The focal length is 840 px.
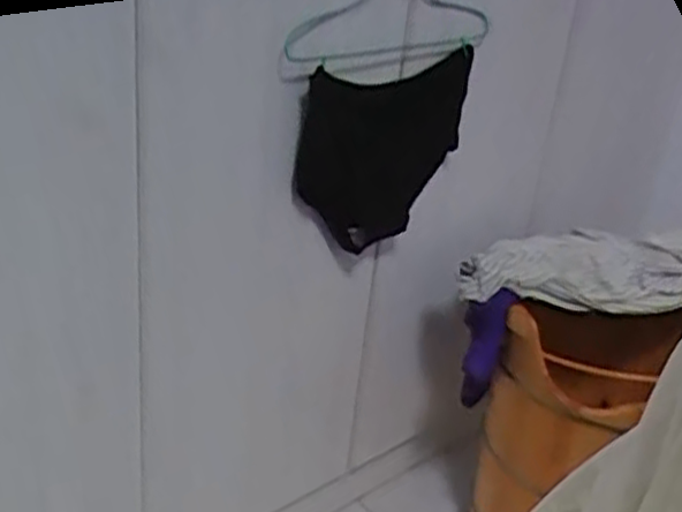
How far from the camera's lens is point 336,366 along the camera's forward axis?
129.7cm

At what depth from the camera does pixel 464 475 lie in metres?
1.66

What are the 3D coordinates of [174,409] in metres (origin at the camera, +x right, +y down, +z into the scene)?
(-0.221, 0.204, 1.133)

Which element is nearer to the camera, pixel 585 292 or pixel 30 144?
pixel 30 144

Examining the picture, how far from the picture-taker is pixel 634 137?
1466mm

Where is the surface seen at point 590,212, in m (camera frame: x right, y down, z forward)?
(0.447, -0.077, 1.495)

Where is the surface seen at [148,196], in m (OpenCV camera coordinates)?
(-0.178, -0.055, 0.789)

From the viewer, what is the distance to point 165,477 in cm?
121.4

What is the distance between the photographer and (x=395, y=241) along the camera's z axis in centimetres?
118.6

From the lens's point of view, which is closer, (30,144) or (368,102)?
(30,144)

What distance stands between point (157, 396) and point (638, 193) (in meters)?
0.96

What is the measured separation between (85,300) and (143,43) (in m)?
0.34

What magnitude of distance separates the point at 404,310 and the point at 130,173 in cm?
62.6

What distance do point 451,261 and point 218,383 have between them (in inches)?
16.27

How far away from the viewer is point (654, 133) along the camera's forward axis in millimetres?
1494

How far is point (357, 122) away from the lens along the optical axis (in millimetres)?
961

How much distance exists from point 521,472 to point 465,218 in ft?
1.40

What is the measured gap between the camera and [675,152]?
155.4cm

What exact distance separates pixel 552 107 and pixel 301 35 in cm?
60.0

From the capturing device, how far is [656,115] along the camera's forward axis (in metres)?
1.48

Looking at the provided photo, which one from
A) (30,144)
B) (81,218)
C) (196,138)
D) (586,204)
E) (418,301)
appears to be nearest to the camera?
(30,144)

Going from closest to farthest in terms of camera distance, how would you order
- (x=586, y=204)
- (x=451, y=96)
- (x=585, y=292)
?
(x=451, y=96) → (x=585, y=292) → (x=586, y=204)

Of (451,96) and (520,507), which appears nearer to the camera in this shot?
(451,96)
